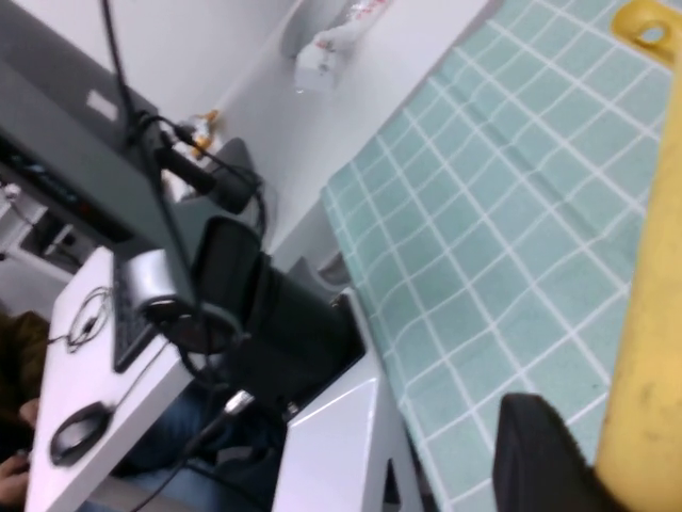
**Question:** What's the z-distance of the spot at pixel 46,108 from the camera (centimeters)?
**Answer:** 43.9 cm

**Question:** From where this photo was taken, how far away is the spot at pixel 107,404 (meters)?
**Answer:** 0.852 m

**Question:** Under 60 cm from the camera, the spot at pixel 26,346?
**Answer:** No

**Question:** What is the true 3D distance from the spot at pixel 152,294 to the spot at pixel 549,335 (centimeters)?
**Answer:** 26.2 cm

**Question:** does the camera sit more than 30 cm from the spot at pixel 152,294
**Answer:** Yes

